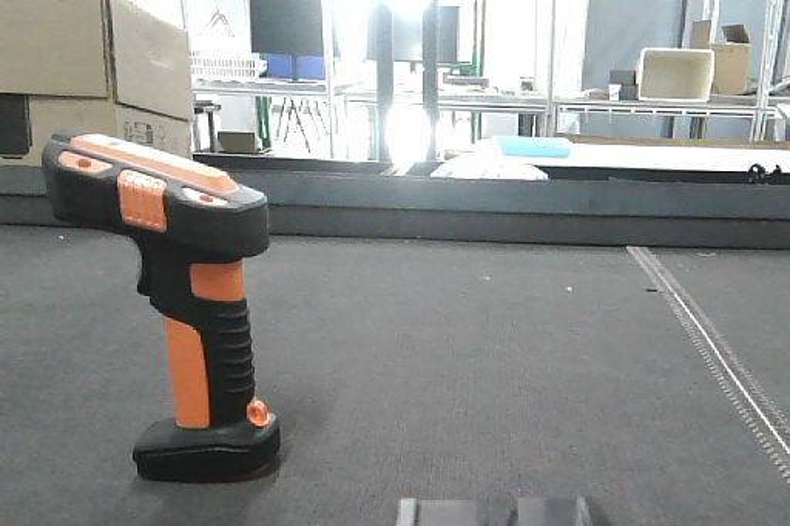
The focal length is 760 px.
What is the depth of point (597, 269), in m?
0.888
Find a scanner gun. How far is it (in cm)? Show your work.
Location: (198, 309)
Endpoints: (139, 143), (246, 475)
Span in pixels = sqrt((246 - 139)^2 + (475 - 143)^2) = 349 px
True span ≈ 18.0 cm
Depth = focal length * true span / span in pixels = 760 * 18.0 / 349 = 39.2 cm
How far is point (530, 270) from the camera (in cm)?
87.4
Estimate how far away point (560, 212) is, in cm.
99.3
